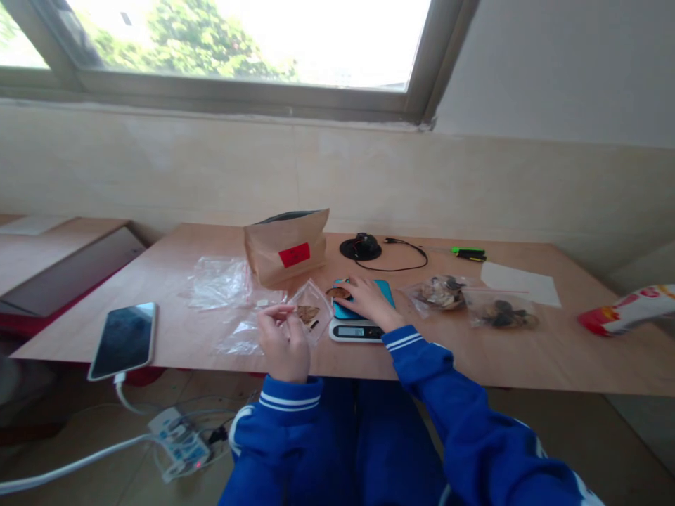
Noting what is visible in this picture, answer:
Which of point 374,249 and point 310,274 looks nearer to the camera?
point 310,274

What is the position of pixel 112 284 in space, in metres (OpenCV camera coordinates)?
(-0.508, 0.094, 0.516)

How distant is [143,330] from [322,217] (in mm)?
430

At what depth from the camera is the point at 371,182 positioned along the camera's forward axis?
60.0 cm

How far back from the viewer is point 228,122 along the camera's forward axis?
51.1 cm

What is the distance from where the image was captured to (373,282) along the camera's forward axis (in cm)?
45.4

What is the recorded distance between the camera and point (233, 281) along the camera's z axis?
52.9 centimetres

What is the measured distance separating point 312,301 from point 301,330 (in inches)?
4.93

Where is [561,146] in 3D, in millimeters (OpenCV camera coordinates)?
(482, -306, 479)

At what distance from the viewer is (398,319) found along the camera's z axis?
0.357m

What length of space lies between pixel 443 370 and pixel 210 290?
0.483 m

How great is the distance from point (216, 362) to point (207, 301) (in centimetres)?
16.3

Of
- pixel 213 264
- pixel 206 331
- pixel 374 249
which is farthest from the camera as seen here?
pixel 374 249

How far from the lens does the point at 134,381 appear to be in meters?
0.826

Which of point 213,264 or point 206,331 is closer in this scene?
point 206,331

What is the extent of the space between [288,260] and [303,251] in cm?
4.0

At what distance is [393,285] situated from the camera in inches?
21.45

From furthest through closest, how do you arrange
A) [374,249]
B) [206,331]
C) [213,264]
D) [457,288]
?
1. [374,249]
2. [213,264]
3. [457,288]
4. [206,331]

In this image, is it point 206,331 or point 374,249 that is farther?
point 374,249

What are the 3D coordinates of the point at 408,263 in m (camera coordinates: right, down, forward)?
(0.198, 0.037, 0.618)

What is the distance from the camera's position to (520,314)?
46.2 centimetres

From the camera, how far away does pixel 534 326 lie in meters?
0.449

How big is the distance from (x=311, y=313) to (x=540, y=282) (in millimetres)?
601
